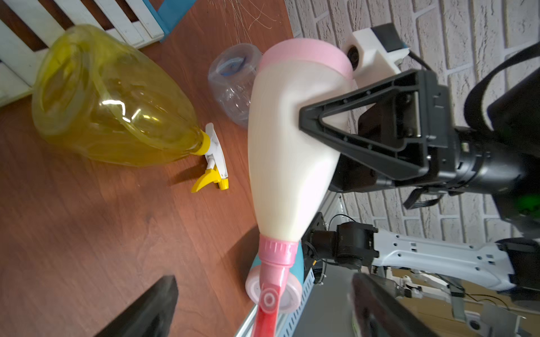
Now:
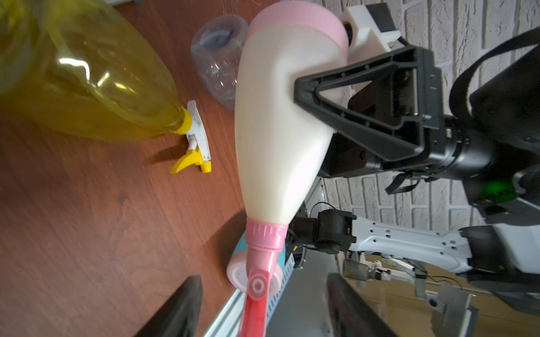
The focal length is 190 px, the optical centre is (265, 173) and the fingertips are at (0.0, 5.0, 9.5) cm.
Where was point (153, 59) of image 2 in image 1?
[176, 92]
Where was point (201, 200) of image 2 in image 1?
[220, 217]
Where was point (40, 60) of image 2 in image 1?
[87, 104]
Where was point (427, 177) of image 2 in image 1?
[446, 191]
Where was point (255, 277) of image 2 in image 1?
[267, 291]
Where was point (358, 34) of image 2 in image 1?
[364, 56]
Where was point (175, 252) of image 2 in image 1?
[196, 268]
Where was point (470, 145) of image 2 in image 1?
[493, 157]
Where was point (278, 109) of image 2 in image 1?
[285, 137]
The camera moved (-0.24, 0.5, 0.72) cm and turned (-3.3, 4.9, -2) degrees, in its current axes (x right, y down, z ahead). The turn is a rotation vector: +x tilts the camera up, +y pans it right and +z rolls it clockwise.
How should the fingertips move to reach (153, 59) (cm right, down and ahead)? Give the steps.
Match in image 1: (176, 92)
Lens distortion: small, but non-square pixels can throw off triangulation
Depth ≈ 16.0 cm
Right of the camera ≈ -9.4 cm
Down from the camera ≈ -9.1 cm
From the fingertips = (right, down, depth) - fingertips = (-9.4, -9.1, 16.0) - (0.0, 5.0, 9.5) = (-9.4, -14.1, 6.5) cm
Would the fingertips close on that exact spot? no
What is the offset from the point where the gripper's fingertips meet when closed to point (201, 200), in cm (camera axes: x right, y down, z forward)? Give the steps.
Match in image 1: (220, 217)
Lens distortion: small
Without the rotation = (220, 217) rotated by (3.3, -4.9, 2) degrees = (202, 205)
Disparity in y = 205 - 200 = 5 px, too small to triangulate
Depth ≈ 28.0 cm
Right of the camera ≈ -9.4 cm
Down from the camera ≈ 3.7 cm
From the fingertips = (right, down, depth) - fingertips = (-9.4, 3.7, 28.0) - (0.0, 5.0, 9.5) = (-9.4, -1.3, 18.5) cm
Would the fingertips close on that exact spot? no
